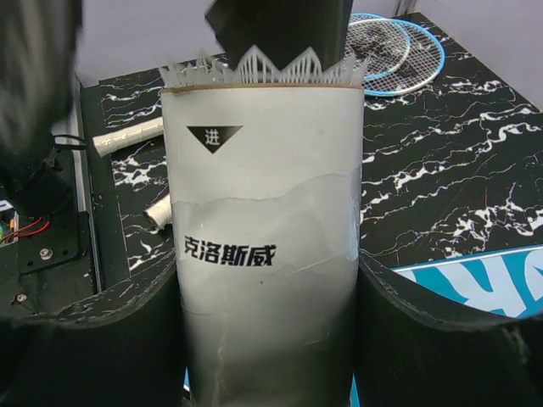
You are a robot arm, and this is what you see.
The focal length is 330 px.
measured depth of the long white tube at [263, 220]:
8 cm
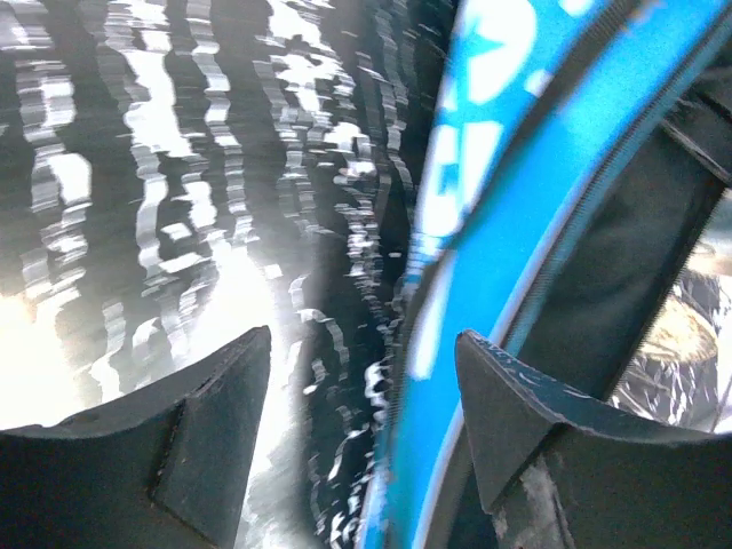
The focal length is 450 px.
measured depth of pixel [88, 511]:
6 cm
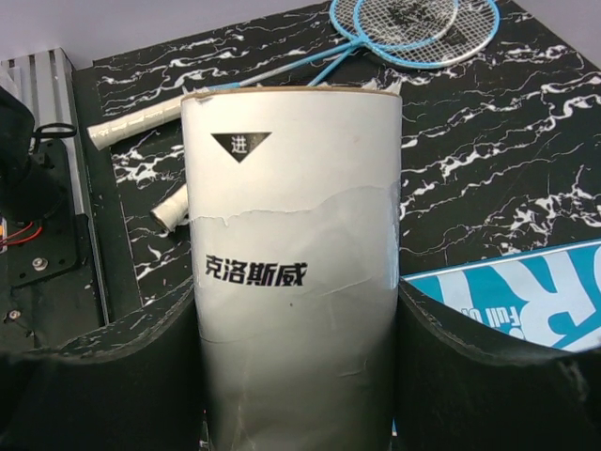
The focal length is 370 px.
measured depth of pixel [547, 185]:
44 cm
